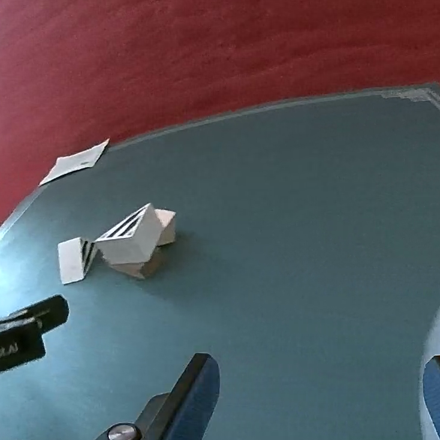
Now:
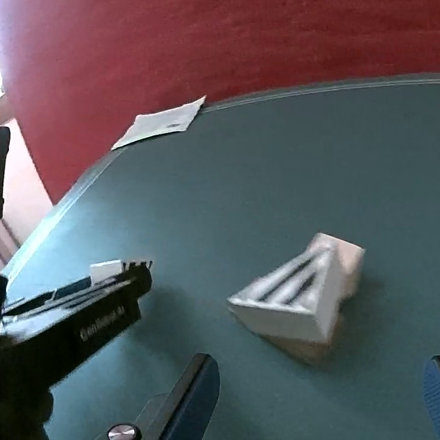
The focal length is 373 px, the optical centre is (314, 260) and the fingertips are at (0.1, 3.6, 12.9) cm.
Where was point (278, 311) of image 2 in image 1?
[116, 240]
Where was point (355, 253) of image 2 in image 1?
[171, 217]
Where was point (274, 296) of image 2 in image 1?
[116, 233]
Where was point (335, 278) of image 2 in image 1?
[152, 223]
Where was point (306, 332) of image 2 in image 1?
[135, 255]
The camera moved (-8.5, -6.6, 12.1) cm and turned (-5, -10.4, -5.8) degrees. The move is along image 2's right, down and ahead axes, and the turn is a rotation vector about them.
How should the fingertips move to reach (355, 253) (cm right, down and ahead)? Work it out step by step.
Match in image 1: (171, 217)
Lens distortion: too large to triangulate
Depth by eye ~ 20.5 cm
Right of the camera = (x - centre x) * depth / focal length = (355 - 314) * 20.5 / 373 = 2.3 cm
Down from the camera = (y - centre y) * depth / focal length = (253 - 260) * 20.5 / 373 = -0.4 cm
Offset = (right, down, depth) - fingertips = (2.3, -0.4, 20.5) - (0.1, 3.6, 12.9) = (2.2, -4.0, 7.6) cm
Between the fingers? no
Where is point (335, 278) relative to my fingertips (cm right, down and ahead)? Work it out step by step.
Match in image 1: (152, 223)
Lens distortion: too large to triangulate
Depth by eye ~ 18.8 cm
Right of the camera = (x - centre x) * depth / focal length = (335 - 314) * 18.8 / 373 = 1.1 cm
Down from the camera = (y - centre y) * depth / focal length = (278 - 260) * 18.8 / 373 = 0.9 cm
Offset = (right, down, depth) - fingertips = (1.1, 0.9, 18.8) - (0.1, 3.6, 12.9) = (1.0, -2.7, 5.9) cm
Between the fingers? no
